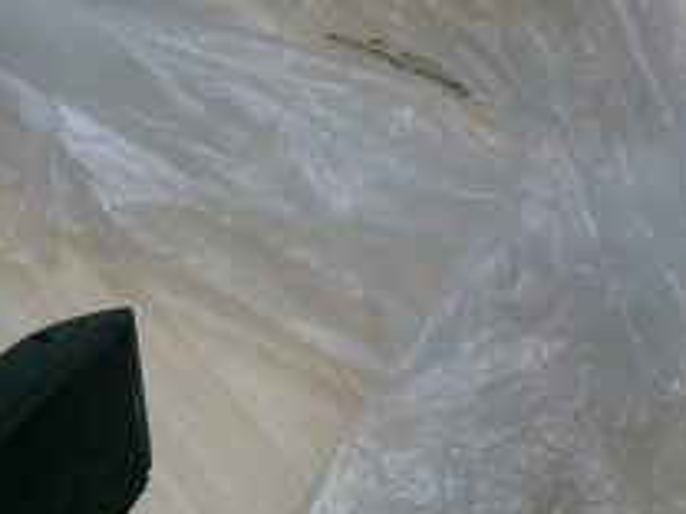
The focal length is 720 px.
What's the distance from my viewpoint to the spot at <265, 123>? 21.8 centimeters
Which is nearer to us in this shot, the spot at <417, 1> or the spot at <291, 113>? the spot at <291, 113>
the spot at <371, 446> further than 10 centimeters from cam
Yes or no? yes
What depth would a depth sensor at the camera report for the spot at <87, 205>? 23.2 centimeters
distance from camera to the spot at <535, 192>? 21.3 centimeters
The spot at <361, 271> — depth? 22.0 centimeters
